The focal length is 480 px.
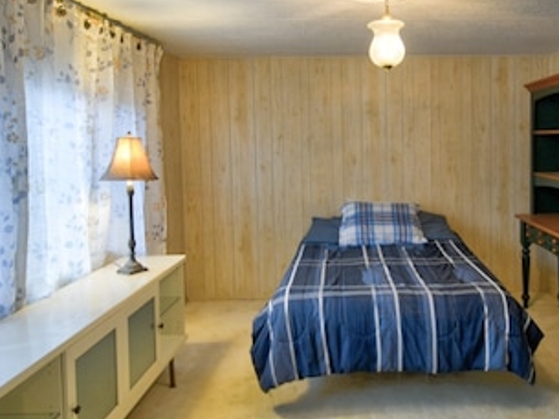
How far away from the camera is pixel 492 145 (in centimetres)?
405

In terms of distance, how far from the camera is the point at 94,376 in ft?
7.49

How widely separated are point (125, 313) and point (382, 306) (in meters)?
1.25

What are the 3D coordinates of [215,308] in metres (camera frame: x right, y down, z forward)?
(-0.49, 0.83, 4.48)

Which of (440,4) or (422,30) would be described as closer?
(440,4)

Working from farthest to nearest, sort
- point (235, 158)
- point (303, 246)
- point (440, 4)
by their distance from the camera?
point (235, 158) > point (303, 246) > point (440, 4)

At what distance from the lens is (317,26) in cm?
306

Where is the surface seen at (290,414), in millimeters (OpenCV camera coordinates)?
(97, 1059, 2681)

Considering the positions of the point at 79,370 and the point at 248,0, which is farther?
the point at 248,0

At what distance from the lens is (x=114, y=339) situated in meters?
2.42

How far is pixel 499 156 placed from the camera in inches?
159

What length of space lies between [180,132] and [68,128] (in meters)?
1.77

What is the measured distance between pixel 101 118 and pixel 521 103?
3375 millimetres

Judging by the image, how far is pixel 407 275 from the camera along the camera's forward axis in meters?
2.91

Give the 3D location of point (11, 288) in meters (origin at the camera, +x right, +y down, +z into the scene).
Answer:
(-1.10, 0.31, 2.39)

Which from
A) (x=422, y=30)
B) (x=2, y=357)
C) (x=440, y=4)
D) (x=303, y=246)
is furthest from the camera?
(x=303, y=246)

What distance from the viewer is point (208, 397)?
294 cm

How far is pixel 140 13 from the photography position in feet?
9.81

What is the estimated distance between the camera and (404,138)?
13.7ft

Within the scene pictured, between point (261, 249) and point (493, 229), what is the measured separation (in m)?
2.16

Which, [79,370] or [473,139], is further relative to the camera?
[473,139]

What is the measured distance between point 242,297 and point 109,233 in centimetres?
172

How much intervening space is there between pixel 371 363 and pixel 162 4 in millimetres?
2279
